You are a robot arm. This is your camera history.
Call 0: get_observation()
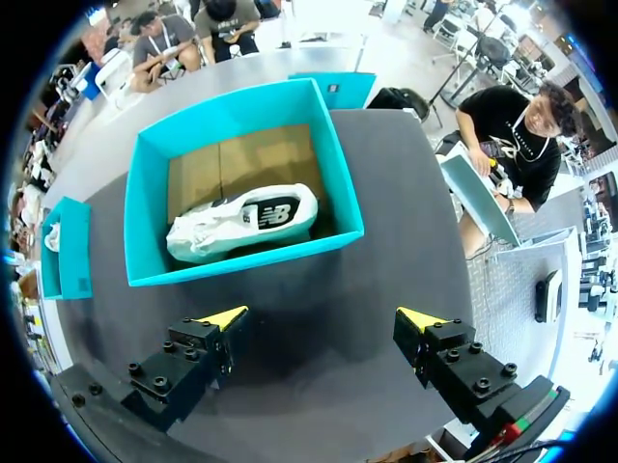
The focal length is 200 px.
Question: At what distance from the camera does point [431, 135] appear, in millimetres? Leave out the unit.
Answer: 1422

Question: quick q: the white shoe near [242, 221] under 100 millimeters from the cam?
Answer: No

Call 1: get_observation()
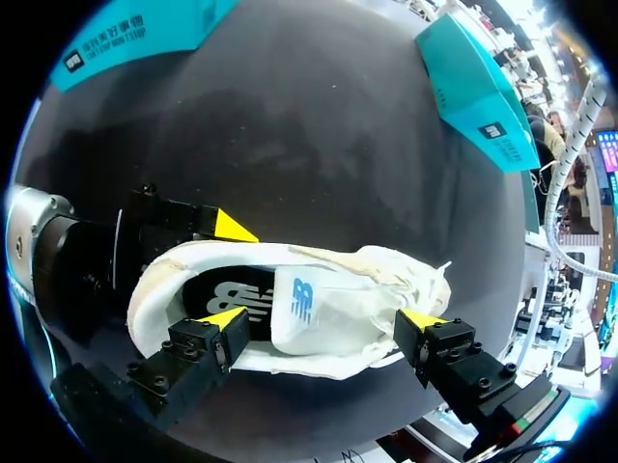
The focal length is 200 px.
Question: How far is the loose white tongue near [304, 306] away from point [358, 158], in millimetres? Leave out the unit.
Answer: 175

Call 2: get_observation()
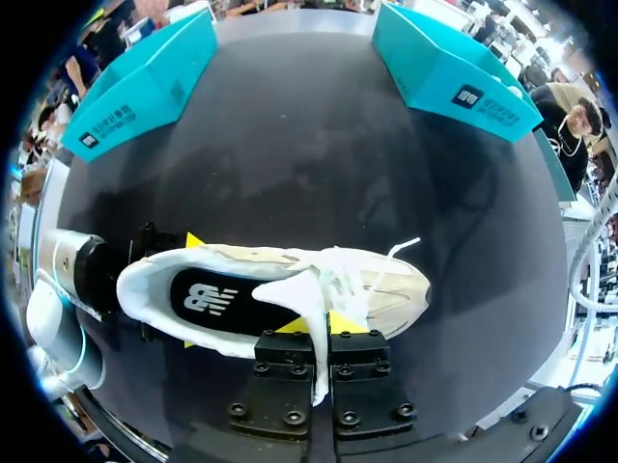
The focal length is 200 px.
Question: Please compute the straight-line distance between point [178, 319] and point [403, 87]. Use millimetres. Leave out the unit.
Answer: 478

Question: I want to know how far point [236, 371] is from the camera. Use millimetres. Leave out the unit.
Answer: 195

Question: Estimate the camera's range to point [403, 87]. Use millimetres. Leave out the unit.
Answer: 278

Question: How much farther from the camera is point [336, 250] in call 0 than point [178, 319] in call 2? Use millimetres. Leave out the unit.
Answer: 238

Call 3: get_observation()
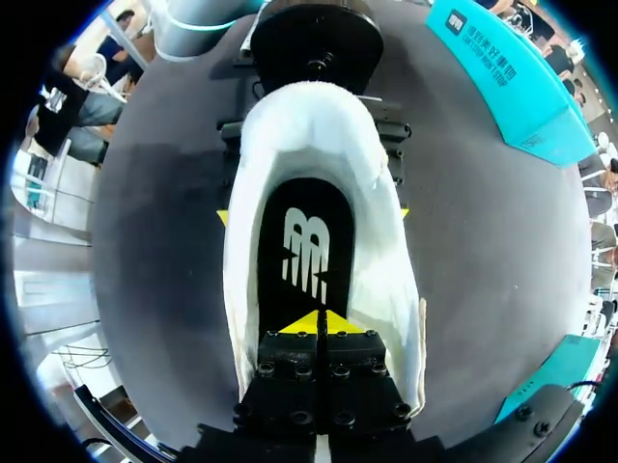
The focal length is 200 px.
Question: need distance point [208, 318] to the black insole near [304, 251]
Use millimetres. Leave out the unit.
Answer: 121

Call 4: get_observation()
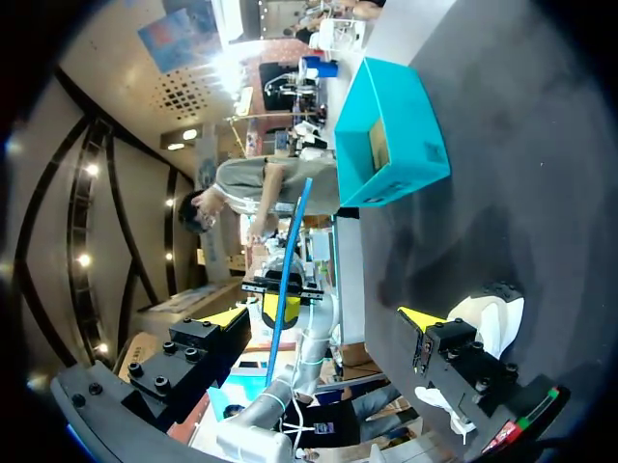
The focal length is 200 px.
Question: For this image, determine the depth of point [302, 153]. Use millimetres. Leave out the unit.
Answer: 2447

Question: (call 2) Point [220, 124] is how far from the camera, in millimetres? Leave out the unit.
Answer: 252

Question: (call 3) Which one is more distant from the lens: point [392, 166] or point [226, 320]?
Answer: point [226, 320]

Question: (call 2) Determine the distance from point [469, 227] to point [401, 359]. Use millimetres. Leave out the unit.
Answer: 216

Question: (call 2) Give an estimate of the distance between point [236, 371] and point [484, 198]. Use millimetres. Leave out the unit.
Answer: 463

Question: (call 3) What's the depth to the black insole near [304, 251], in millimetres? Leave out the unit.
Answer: 124

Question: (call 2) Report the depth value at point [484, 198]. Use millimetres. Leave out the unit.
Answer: 269

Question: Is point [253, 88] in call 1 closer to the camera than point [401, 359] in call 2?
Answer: Yes

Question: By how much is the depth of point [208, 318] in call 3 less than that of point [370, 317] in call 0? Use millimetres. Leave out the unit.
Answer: 220

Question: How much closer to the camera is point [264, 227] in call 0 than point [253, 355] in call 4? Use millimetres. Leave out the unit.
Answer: 3514

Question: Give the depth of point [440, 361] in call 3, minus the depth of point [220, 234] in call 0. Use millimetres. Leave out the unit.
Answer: -115

